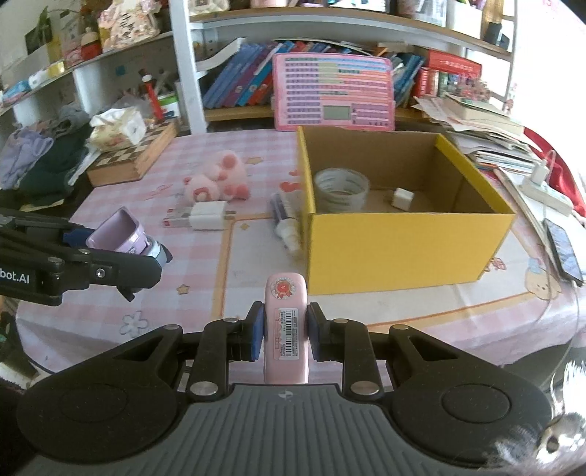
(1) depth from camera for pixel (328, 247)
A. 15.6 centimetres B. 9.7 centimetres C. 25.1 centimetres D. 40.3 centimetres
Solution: C
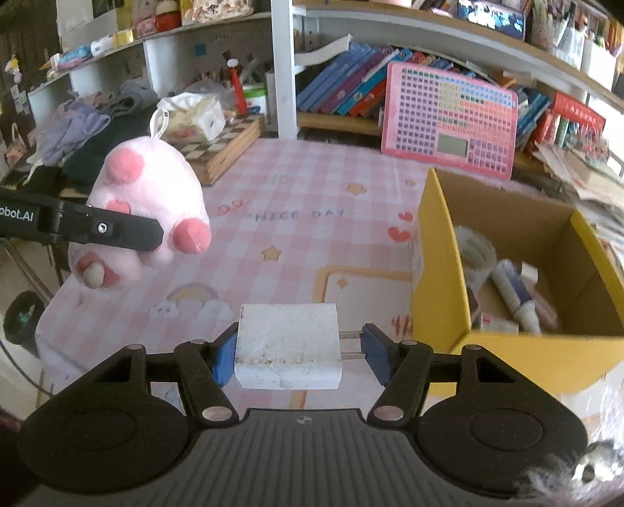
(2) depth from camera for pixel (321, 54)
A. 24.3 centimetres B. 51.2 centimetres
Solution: B
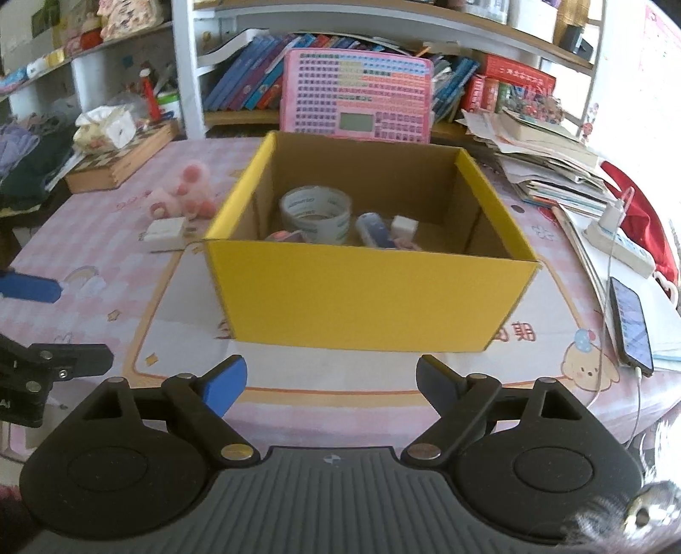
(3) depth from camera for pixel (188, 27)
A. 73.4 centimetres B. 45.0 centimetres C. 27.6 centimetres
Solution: B
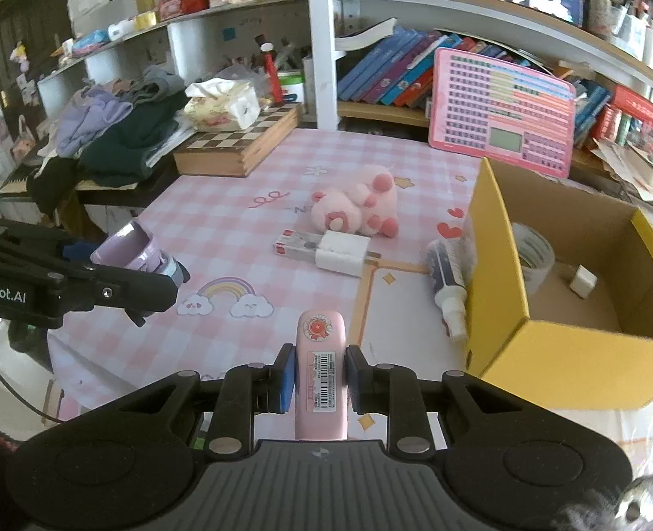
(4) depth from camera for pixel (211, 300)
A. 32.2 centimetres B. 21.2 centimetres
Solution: A
